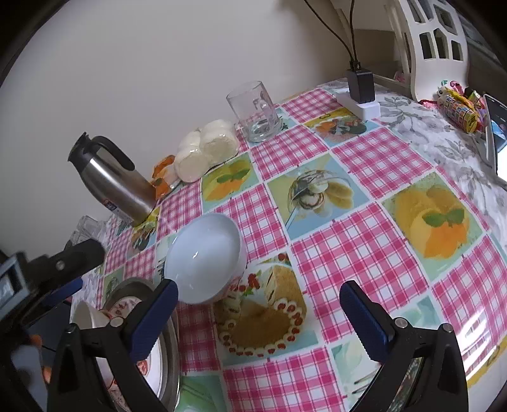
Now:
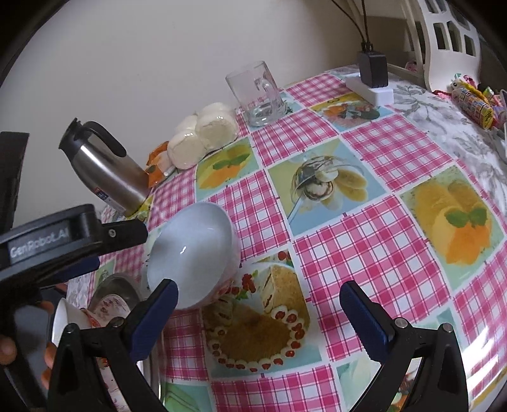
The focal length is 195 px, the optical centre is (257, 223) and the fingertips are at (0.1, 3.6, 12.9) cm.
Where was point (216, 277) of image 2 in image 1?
[225, 278]
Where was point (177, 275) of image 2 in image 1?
[189, 278]
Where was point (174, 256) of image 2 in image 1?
[186, 261]
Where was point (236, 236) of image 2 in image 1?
[243, 242]
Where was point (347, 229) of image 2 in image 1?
[336, 233]
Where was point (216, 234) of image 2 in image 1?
[226, 241]
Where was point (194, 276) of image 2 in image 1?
[204, 277]
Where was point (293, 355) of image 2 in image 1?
[293, 339]
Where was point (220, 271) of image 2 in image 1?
[229, 273]
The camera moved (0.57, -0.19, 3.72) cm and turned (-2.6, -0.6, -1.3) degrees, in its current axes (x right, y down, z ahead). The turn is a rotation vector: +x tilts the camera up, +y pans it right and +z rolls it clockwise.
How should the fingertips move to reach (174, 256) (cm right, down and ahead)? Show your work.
Match in image 1: (186, 261)
Lens distortion: too large to triangulate
Depth ≈ 21.3 cm
Right of the camera ≈ -9.7 cm
Down from the camera ≈ 3.9 cm
Offset = (right, down, depth) - fingertips = (-9.7, 3.9, 21.3) - (0.1, 3.6, 12.9) = (-9.8, 0.3, 8.4) cm
Between the fingers? no
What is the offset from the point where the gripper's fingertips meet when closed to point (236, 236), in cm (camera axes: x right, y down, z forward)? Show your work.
Match in image 1: (243, 242)
Lens distortion: small
With the camera's turn undone = (243, 242) rotated by (2.6, 0.6, 1.3) degrees = (245, 233)
Parallax in x = 245 - 236 = 9 px, too small to triangulate
Depth ≈ 16.9 cm
Right of the camera = (x - centre x) × depth / focal length = (236 - 257) × 16.9 / 195 = -1.8 cm
Down from the camera = (y - centre y) × depth / focal length = (236 - 223) × 16.9 / 195 = 1.1 cm
Offset = (right, down, depth) - fingertips = (-1.8, 1.1, 16.9) - (0.1, 3.6, 12.9) = (-1.9, -2.5, 4.0) cm
Between the fingers? no
